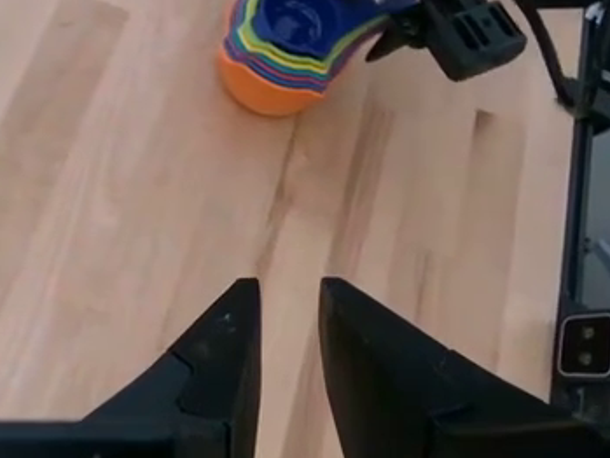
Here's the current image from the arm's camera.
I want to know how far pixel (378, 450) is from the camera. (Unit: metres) 0.076 m
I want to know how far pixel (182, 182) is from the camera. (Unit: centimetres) 37.4 cm
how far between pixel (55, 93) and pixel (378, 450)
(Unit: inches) 13.9 in
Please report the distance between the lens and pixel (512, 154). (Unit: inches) 18.6 in
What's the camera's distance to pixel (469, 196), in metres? 0.447 m
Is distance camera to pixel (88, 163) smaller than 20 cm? no
